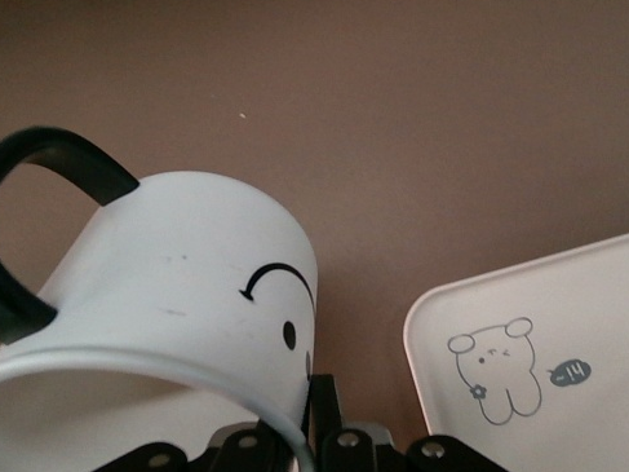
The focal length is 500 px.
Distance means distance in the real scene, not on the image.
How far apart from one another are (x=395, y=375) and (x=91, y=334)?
0.856ft

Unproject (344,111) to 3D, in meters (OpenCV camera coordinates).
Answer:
(0.023, -0.093, 0.372)

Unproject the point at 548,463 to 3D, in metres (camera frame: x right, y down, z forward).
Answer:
(0.152, 0.148, 0.323)

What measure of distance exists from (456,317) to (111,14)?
1.167 ft

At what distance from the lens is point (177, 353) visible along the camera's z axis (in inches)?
4.48

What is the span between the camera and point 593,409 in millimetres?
325

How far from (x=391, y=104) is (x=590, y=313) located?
0.20 m

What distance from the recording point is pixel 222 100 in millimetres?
382

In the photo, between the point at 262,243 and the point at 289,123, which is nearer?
the point at 262,243

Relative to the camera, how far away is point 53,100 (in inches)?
15.55

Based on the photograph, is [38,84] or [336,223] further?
[38,84]

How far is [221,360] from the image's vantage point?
118 millimetres

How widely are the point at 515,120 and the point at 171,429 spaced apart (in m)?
0.31

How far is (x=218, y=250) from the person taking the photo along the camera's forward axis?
0.14m

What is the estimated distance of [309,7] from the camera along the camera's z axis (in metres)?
0.39

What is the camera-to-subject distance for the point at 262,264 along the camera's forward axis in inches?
5.87

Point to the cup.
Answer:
[167,312]

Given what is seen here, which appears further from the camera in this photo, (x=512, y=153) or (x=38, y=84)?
(x=38, y=84)
